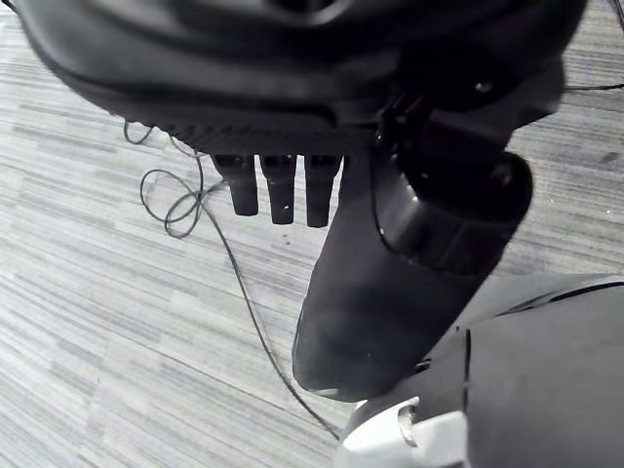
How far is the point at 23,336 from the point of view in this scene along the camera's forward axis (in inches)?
31.80

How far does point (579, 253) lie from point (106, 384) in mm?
1067

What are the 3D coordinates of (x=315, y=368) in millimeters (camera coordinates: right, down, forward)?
(-4, 48, 117)

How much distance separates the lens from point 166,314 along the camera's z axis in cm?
69.6

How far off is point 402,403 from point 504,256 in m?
0.534

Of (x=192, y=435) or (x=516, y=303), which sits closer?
(x=516, y=303)

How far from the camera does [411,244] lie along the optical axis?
0.064 meters

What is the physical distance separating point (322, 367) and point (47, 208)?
3.465 feet

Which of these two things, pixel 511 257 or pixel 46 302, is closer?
pixel 511 257

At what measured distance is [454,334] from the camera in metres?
0.156

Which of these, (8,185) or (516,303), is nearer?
(516,303)

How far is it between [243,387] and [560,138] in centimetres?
80.4

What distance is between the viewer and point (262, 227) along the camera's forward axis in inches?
25.64

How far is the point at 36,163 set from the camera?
0.840 meters

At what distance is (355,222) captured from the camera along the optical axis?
7.4cm

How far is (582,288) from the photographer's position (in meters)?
0.162

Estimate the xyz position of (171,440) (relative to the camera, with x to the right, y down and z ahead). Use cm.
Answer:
(-35.3, 44.0, 67.1)

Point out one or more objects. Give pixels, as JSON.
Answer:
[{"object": "grey floor", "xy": [107, 292]}]
